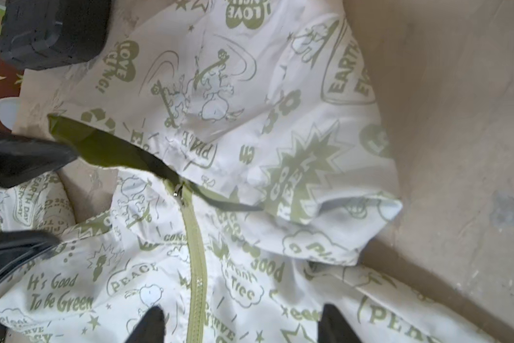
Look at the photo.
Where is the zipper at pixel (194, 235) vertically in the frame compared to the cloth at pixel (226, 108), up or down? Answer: down
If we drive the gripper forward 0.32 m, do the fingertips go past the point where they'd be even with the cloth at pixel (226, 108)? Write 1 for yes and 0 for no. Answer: 1
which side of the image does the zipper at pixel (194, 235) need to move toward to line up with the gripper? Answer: right
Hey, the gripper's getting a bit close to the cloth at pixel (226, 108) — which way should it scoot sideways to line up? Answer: left
